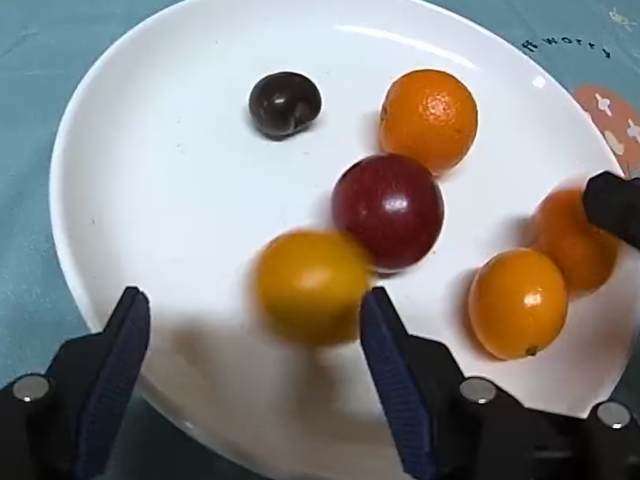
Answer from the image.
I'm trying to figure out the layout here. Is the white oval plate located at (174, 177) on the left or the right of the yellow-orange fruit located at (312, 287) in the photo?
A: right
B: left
B
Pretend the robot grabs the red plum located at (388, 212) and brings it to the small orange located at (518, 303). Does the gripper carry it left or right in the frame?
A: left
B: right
B
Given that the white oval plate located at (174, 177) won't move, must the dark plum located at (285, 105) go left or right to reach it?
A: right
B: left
B
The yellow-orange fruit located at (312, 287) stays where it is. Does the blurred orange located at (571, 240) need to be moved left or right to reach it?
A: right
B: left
B
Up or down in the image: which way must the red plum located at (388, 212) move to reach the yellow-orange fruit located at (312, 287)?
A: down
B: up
A
